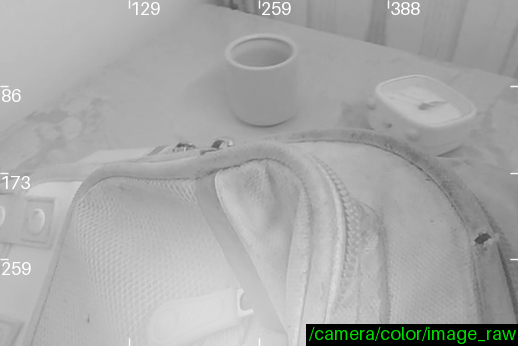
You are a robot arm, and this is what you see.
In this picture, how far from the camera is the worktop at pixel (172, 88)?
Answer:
Approx. 20.8 inches
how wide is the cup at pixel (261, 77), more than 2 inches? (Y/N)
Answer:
Y
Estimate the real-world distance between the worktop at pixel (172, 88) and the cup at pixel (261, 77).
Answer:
Approx. 6.3 inches
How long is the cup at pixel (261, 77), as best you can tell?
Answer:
Approx. 4.0 inches
